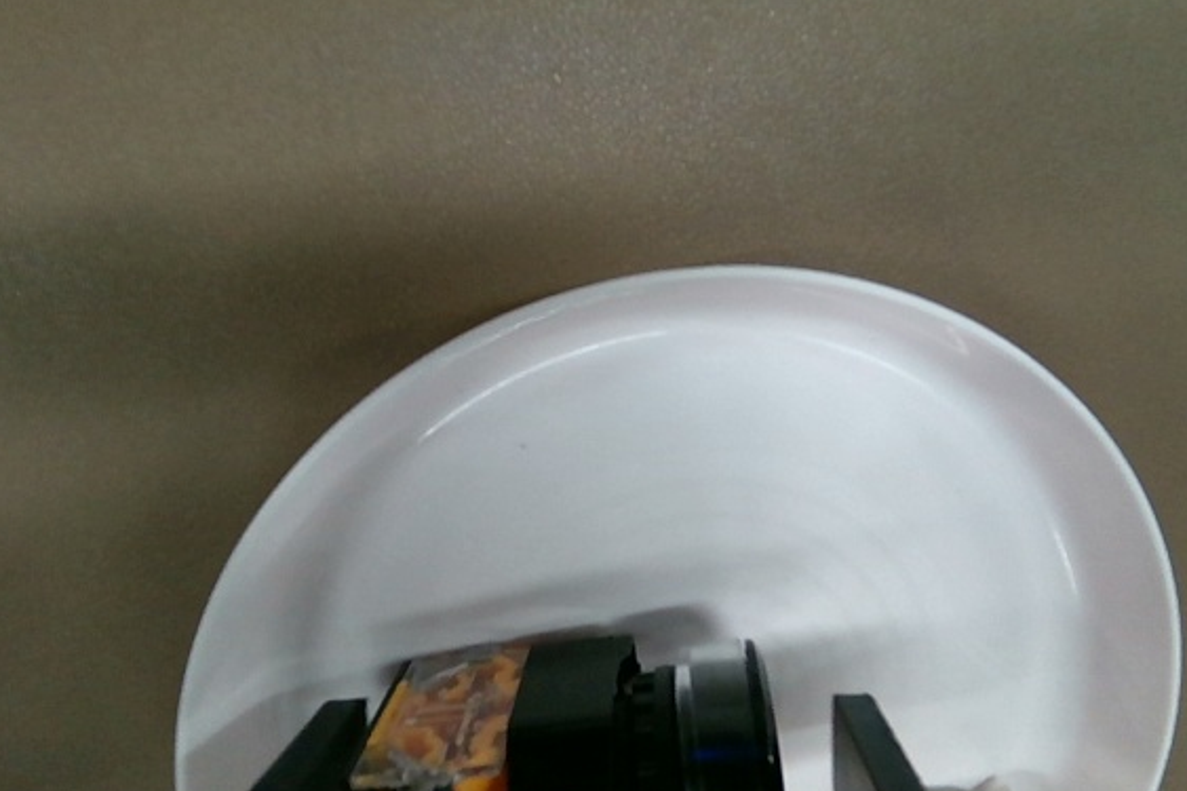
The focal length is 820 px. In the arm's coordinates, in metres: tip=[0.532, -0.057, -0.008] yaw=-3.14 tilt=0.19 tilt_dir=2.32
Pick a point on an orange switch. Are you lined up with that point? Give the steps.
Orange switch: pixel (576, 762)
Where the gripper would land: (600, 713)
Offset right in the picture: about -0.006 m
Offset up in the picture: about 0.018 m (measured parallel to the ground, though from here the point appears below the landing spot)
Picture right, in the arm's axes = (cos(yaw), sin(yaw)) = (cos(-3.14), sin(-3.14)) = (-1.000, -0.002)
Picture up, in the arm's axes = (-sin(yaw), cos(yaw)) = (0.002, -1.000)
Move = offset right * picture right + offset up * picture up = -0.006 * (-1.000, -0.002) + 0.018 * (0.002, -1.000) = (0.006, -0.018) m
Goal = tip + move = (0.532, -0.057) + (0.006, -0.018) = (0.538, -0.075) m
Distance to move = sqrt(0.006^2 + (-0.018)^2) = 0.019 m
Lined up (within 0.02 m)? 0.019 < 0.02, so yes
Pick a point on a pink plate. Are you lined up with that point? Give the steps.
Pink plate: pixel (713, 456)
Where the gripper would land: (600, 713)
Offset right in the picture: about 0.022 m
Offset up in the picture: about 0.055 m
Picture right, in the arm's axes = (cos(yaw), sin(yaw)) = (cos(-3.14), sin(-3.14)) = (-1.000, -0.002)
Picture up, in the arm's axes = (-sin(yaw), cos(yaw)) = (0.002, -1.000)
Move = offset right * picture right + offset up * picture up = 0.022 * (-1.000, -0.002) + 0.055 * (0.002, -1.000) = (-0.022, -0.055) m
Goal = tip + move = (0.532, -0.057) + (-0.022, -0.055) = (0.510, -0.112) m
Distance to move = sqrt((-0.022)^2 + (-0.055)^2) = 0.059 m
Lined up (within 0.02 m)? 0.059 >= 0.02, so no
